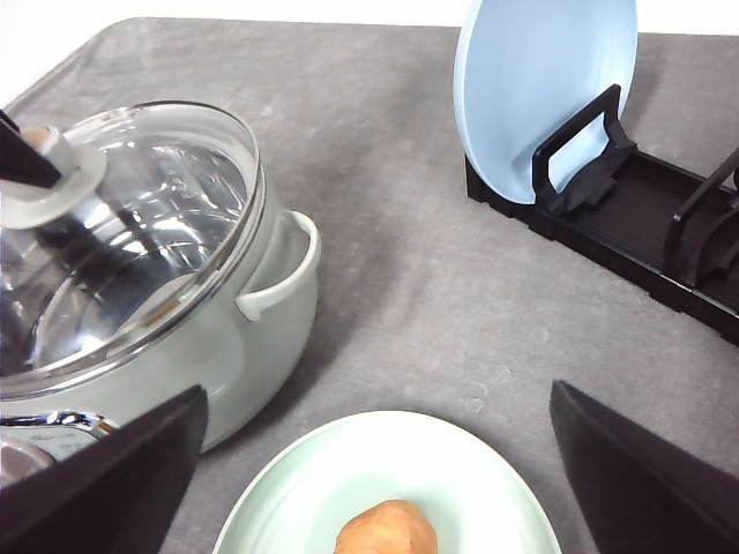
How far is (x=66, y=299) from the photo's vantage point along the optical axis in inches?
16.72

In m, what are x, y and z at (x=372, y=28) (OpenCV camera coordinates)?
(-0.010, -0.341, 0.723)

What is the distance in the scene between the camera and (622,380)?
14.00 inches

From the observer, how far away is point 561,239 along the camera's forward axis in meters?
0.43

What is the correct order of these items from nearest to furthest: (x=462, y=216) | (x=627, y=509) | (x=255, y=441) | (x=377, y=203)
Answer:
(x=627, y=509)
(x=255, y=441)
(x=462, y=216)
(x=377, y=203)

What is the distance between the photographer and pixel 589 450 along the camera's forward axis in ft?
0.35

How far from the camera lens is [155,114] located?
15.35 inches

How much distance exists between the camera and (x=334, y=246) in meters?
0.48

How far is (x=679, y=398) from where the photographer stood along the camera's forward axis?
0.34 metres

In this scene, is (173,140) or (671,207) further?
(671,207)

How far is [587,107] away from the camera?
0.42 meters

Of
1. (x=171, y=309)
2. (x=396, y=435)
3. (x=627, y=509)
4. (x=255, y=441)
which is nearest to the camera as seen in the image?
(x=627, y=509)

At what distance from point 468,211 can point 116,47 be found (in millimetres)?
685

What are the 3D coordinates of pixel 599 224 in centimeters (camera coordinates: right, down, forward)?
(18.0, -4.2, 42.9)

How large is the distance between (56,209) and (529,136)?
347mm

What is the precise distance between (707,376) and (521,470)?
14.0 cm

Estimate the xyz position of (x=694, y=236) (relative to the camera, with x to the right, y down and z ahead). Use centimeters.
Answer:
(23.9, -3.0, 39.9)

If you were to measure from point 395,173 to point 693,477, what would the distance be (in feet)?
1.53

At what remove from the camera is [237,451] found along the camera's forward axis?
37.3 cm

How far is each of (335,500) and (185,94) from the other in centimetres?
58.0

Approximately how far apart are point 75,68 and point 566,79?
745 mm

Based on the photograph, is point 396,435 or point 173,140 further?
point 173,140
